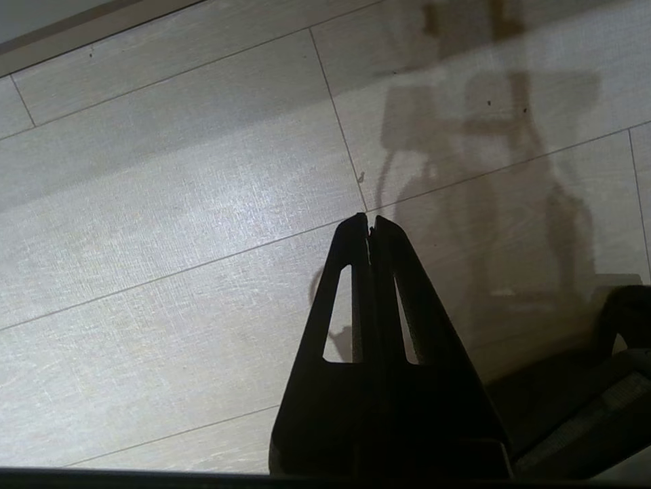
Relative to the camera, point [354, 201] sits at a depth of 474 millimetres.
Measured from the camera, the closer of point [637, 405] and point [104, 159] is point [637, 405].
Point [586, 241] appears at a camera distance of 482 millimetres.
